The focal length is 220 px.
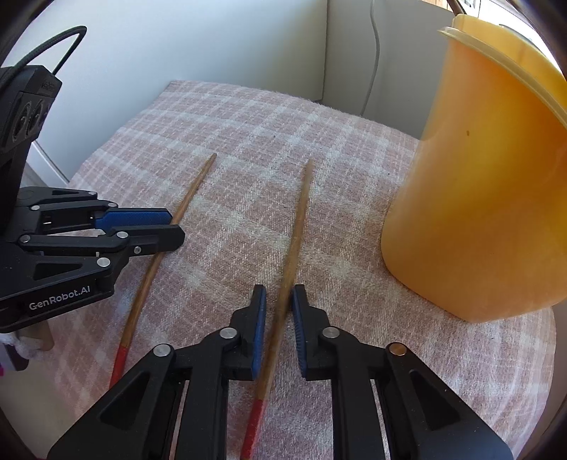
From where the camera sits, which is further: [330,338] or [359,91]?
[359,91]

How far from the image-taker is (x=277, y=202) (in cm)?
15.3

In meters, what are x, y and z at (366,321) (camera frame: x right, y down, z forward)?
(0.051, 0.051, 0.113)

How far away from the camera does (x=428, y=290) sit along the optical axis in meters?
0.103

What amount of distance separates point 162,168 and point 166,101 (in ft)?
0.544

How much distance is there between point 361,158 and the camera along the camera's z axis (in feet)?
0.570

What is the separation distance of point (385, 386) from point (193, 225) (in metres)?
0.147

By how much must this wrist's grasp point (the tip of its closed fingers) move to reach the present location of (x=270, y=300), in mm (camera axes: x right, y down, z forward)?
(-6, 2, -7)

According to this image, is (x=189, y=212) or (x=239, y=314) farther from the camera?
(x=189, y=212)

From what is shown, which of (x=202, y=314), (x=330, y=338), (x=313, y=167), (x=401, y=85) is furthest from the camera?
(x=401, y=85)

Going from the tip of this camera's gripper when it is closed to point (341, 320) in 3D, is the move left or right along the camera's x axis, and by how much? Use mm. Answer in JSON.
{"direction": "right", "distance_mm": 35}

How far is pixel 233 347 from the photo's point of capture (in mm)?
73

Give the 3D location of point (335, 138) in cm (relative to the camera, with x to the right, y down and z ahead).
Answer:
(5.2, -9.1, 18.7)

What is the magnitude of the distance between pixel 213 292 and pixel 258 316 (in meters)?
0.047

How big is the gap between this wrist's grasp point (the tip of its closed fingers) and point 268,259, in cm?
2.3

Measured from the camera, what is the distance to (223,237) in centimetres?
14.1

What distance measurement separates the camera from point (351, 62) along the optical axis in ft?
1.035

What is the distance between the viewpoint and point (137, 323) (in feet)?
0.373

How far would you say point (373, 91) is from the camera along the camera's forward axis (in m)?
0.316

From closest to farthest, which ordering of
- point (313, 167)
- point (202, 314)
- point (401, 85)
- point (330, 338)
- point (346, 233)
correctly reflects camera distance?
1. point (330, 338)
2. point (202, 314)
3. point (346, 233)
4. point (313, 167)
5. point (401, 85)

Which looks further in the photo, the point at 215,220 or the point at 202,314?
the point at 215,220

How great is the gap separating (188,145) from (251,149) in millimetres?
68

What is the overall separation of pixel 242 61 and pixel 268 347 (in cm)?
43.7

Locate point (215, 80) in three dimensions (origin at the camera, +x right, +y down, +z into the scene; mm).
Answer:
(-118, -284, 315)

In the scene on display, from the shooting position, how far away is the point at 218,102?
0.229m

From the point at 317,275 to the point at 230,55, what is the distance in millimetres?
394

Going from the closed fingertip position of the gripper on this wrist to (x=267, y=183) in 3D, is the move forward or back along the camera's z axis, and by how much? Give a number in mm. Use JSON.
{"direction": "forward", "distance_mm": 33}
